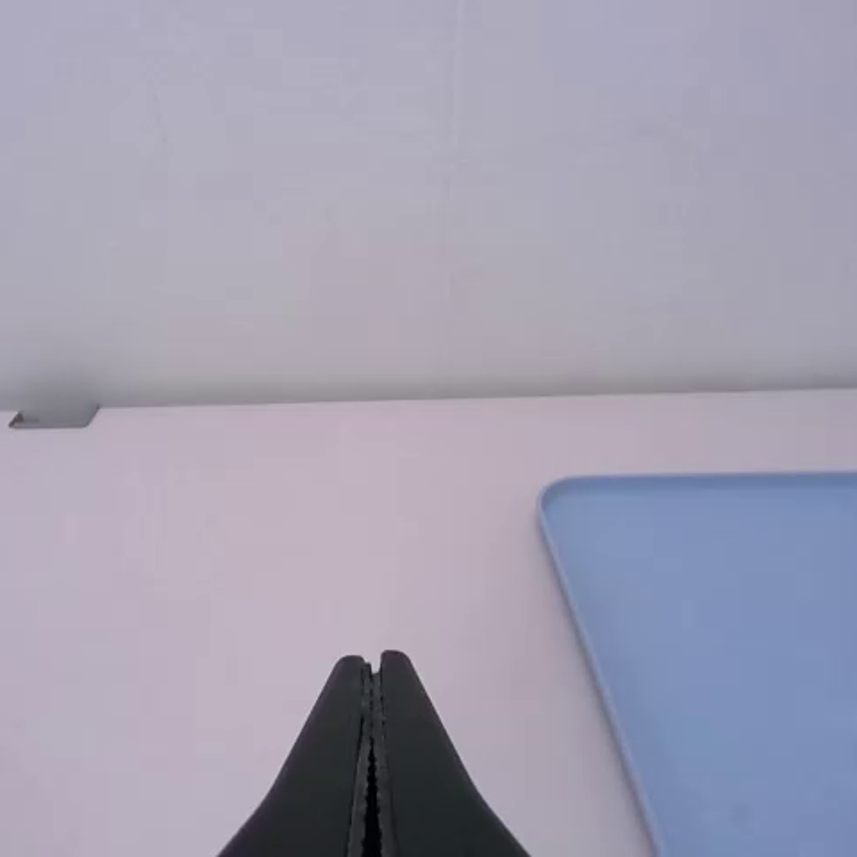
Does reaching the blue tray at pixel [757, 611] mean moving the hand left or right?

right

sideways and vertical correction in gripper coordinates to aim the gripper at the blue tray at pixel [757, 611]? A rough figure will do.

20 centimeters right, 17 centimeters down

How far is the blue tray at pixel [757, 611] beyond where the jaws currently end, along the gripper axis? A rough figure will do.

22 centimeters

